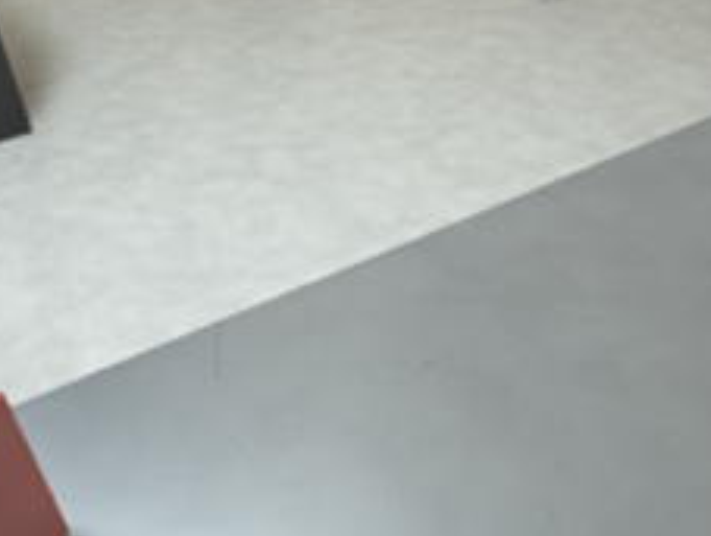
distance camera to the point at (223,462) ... 0.2 m
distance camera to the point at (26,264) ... 1.4 m
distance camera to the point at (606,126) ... 1.7 m
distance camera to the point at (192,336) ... 0.2 m
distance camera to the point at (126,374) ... 0.2 m
